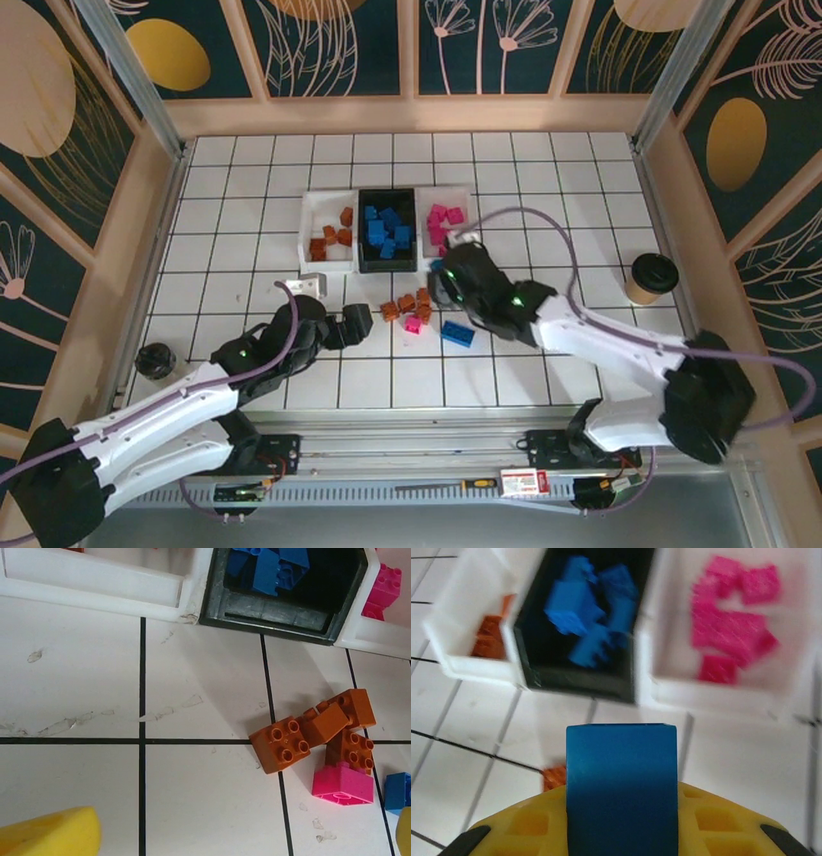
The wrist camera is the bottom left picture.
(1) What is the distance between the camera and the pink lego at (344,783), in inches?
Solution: Roughly 8.3 inches.
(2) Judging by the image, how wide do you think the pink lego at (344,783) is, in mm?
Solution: Somewhere near 44 millimeters.
